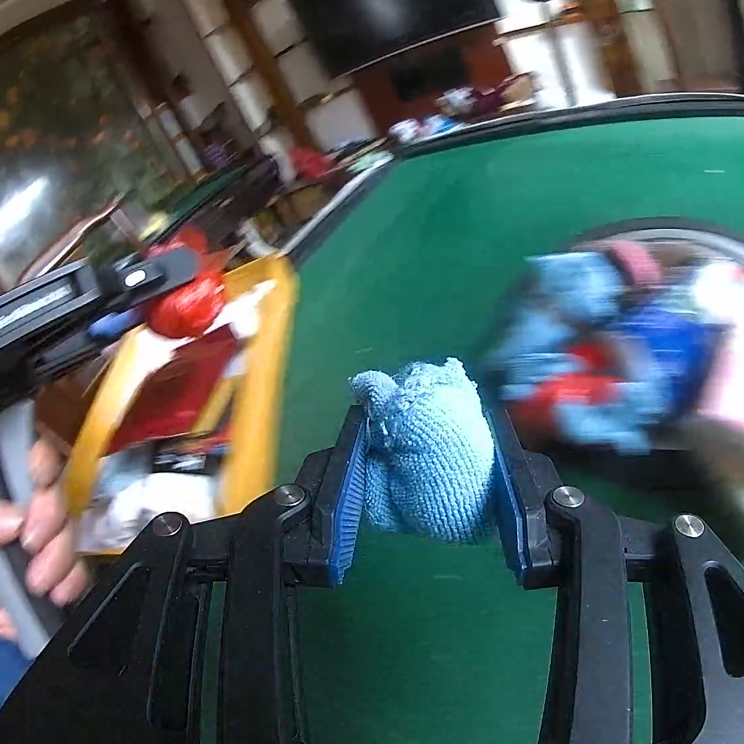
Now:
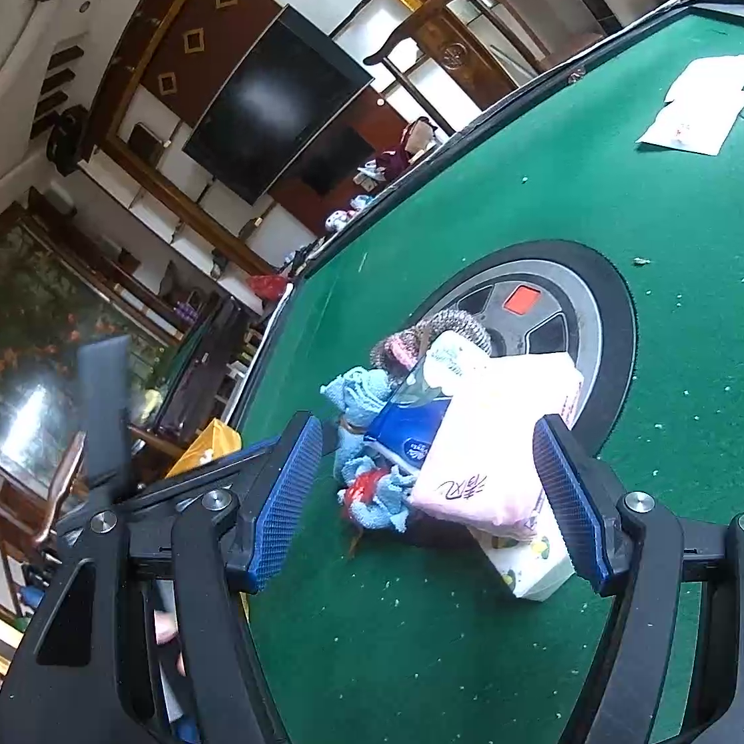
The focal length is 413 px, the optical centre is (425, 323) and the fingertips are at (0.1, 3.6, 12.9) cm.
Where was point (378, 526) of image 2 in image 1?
[591, 441]
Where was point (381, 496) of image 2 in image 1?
[616, 404]
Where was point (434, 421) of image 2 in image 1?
[701, 343]
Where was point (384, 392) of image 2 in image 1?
[611, 293]
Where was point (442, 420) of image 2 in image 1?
[723, 345]
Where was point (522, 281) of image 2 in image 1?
[724, 254]
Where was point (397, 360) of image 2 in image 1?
[633, 266]
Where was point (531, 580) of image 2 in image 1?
out of view
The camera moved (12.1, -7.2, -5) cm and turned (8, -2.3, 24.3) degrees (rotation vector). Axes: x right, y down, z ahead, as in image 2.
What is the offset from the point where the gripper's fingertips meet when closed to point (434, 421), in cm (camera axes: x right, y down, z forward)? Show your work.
Same point in image 1: (701, 343)
Lens distortion: too large to triangulate
Estimated depth ≈ 20.2 cm
Right of the camera = (x − centre x) × depth / focal length = (434 − 425) × 20.2 / 413 = 0.4 cm
Down from the camera = (y − centre y) × depth / focal length = (421 − 323) × 20.2 / 413 = 4.8 cm
From the fingertips = (right, down, depth) − fingertips = (0.4, 4.8, 20.2) − (0.1, 3.6, 12.9) = (0.3, 1.2, 7.3) cm
Between the fingers? no
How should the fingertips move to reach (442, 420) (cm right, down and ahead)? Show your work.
Same point in image 1: (723, 345)
Lens distortion: too large to triangulate
Estimated depth ≈ 18.5 cm
Right of the camera = (x − centre x) × depth / focal length = (442 − 425) × 18.5 / 413 = 0.8 cm
Down from the camera = (y − centre y) × depth / focal length = (420 − 323) × 18.5 / 413 = 4.3 cm
From the fingertips = (right, down, depth) − fingertips = (0.8, 4.3, 18.5) − (0.1, 3.6, 12.9) = (0.7, 0.7, 5.6) cm
Between the fingers? no
